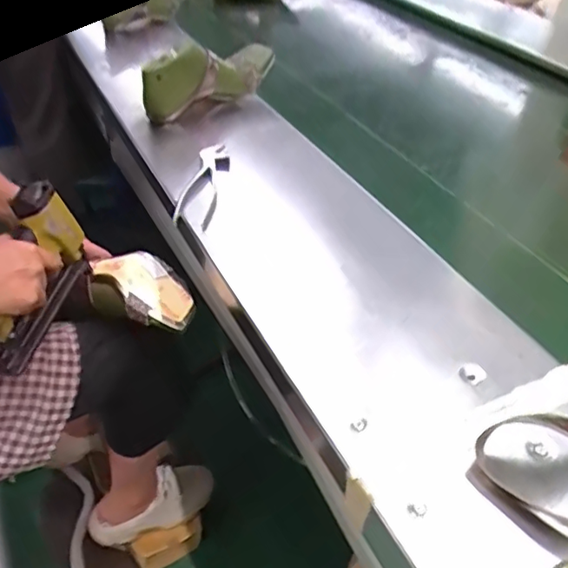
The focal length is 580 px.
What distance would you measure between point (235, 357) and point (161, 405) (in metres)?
0.29

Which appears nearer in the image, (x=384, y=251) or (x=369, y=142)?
(x=384, y=251)

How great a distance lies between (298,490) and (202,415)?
0.836ft

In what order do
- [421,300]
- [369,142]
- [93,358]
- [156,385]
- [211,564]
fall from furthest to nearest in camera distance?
[211,564], [369,142], [156,385], [93,358], [421,300]

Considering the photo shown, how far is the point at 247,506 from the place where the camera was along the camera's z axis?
1.18m

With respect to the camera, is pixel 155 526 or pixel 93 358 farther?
pixel 155 526

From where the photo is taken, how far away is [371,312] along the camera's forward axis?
70.3 centimetres

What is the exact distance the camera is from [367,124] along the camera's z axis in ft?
3.27

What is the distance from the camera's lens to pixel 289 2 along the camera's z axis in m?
1.51

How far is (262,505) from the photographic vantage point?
3.878ft

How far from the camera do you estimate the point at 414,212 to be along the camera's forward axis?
41.33 inches

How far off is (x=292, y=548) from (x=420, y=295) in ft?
2.44

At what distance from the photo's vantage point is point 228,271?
678 mm

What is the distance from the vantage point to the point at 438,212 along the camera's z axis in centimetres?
106.8

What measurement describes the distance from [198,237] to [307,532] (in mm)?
784

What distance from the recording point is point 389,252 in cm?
70.1

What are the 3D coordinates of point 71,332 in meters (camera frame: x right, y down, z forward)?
(-0.282, 0.064, 0.766)

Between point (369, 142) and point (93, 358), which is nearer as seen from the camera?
point (93, 358)

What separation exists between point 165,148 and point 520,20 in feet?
4.95

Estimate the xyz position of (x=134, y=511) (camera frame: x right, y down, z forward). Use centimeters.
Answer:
(-26.4, 40.1, 101.3)

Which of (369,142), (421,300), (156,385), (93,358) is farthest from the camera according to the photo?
(369,142)

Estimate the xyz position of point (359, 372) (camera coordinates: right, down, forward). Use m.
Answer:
(0.091, 0.106, 0.690)

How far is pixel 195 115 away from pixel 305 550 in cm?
87.2
